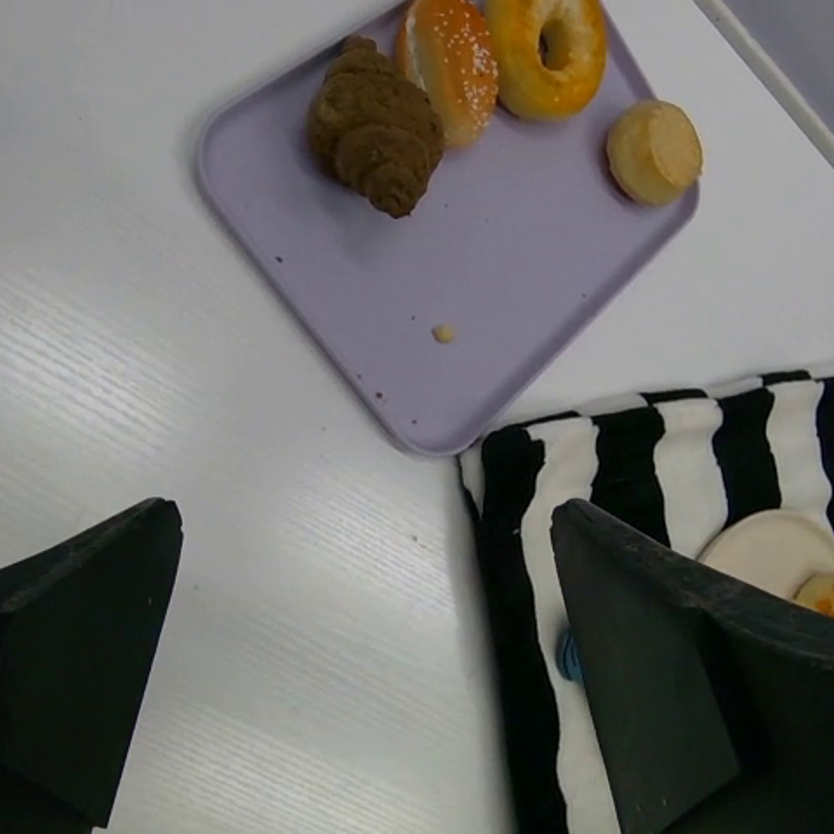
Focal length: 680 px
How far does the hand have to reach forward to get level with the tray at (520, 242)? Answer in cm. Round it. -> 27 cm
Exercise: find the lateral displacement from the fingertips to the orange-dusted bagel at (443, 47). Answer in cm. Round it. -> right by 3 cm
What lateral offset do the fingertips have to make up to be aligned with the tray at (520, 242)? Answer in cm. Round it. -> right by 9 cm
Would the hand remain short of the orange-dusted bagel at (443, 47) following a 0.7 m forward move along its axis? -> no
